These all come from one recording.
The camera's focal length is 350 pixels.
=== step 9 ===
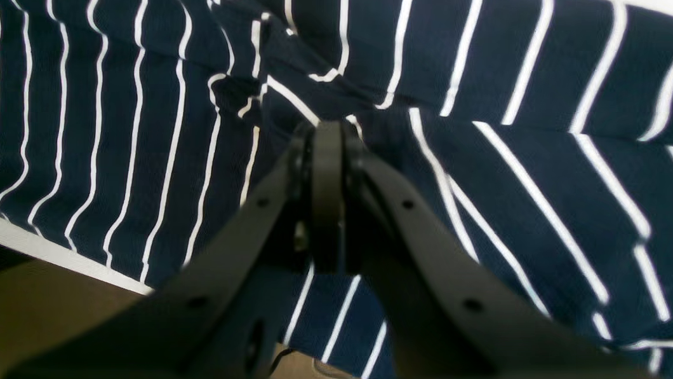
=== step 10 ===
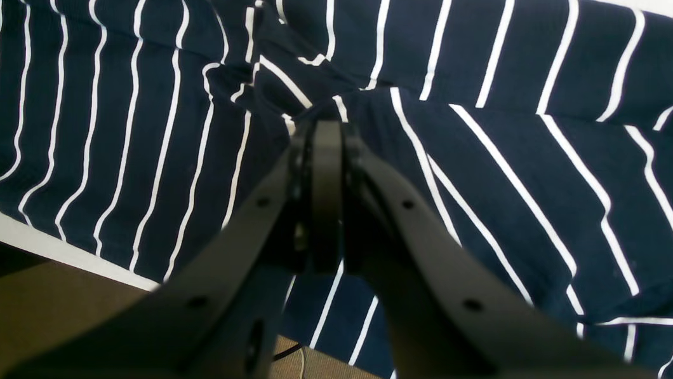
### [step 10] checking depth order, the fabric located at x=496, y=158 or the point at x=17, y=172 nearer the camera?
the fabric located at x=496, y=158

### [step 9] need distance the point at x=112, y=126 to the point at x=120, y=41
about 50mm

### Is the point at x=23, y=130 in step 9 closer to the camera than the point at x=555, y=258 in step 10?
no

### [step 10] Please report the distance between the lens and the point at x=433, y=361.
about 65mm

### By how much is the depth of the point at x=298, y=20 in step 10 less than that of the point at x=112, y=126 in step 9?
37mm

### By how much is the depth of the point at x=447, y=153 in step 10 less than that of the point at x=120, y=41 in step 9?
26mm

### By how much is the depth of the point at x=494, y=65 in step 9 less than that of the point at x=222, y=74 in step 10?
41mm

